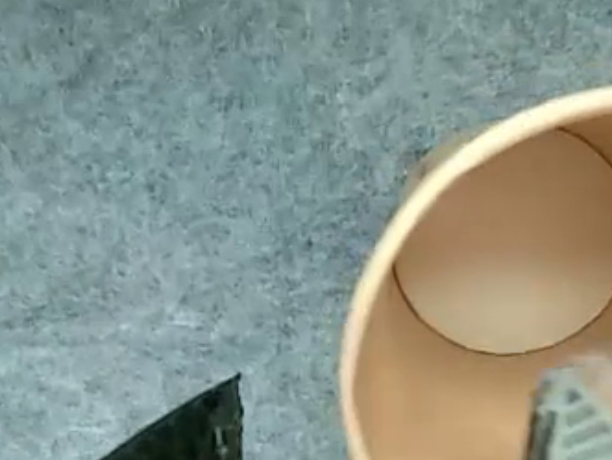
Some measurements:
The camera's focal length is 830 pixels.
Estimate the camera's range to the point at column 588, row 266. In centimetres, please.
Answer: ~18.5 centimeters
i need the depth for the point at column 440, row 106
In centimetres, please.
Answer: ~18.4 centimeters
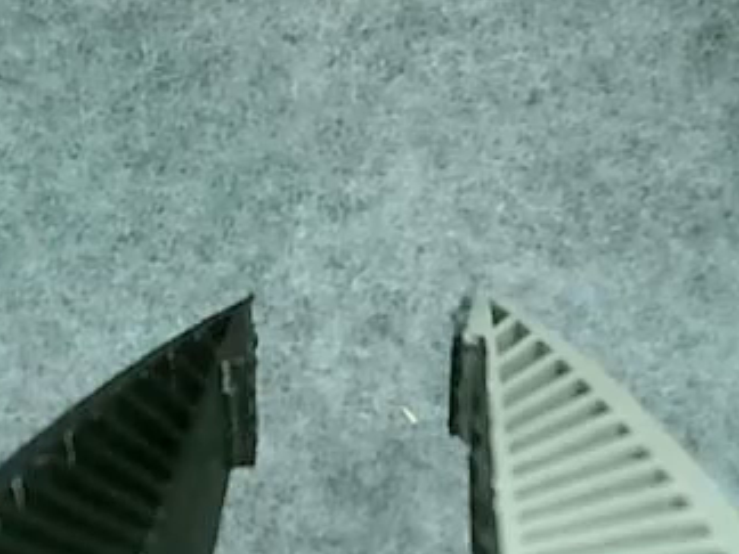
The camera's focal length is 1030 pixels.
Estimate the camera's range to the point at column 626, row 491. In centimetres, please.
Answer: ~9.8 centimeters
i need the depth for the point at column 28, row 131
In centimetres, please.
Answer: ~14.9 centimeters
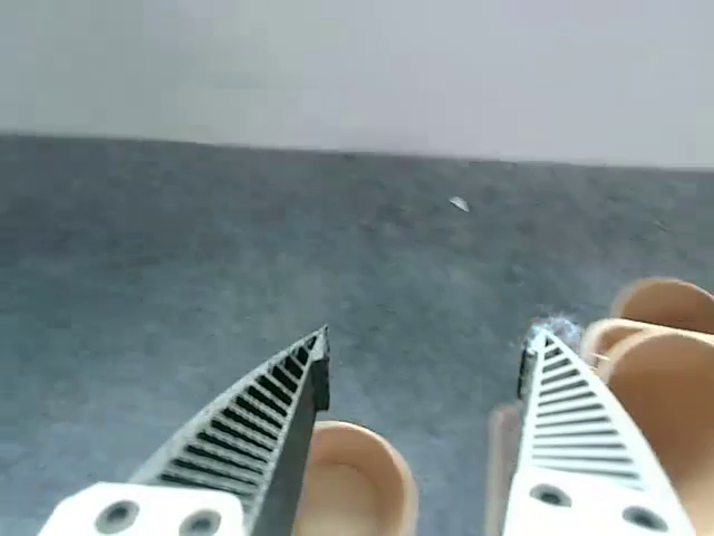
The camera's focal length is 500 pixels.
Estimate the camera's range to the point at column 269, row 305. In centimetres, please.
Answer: ~38.2 centimeters
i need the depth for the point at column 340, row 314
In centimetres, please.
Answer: ~38.0 centimeters
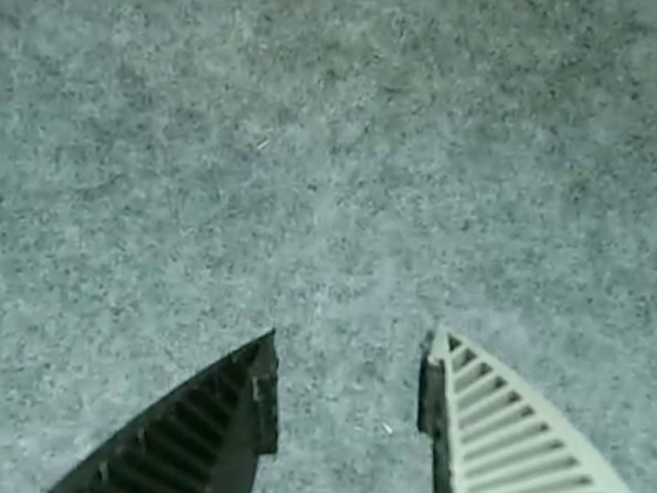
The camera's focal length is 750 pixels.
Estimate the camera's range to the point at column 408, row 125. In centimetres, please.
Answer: ~18.1 centimeters
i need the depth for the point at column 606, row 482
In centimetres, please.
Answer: ~9.1 centimeters
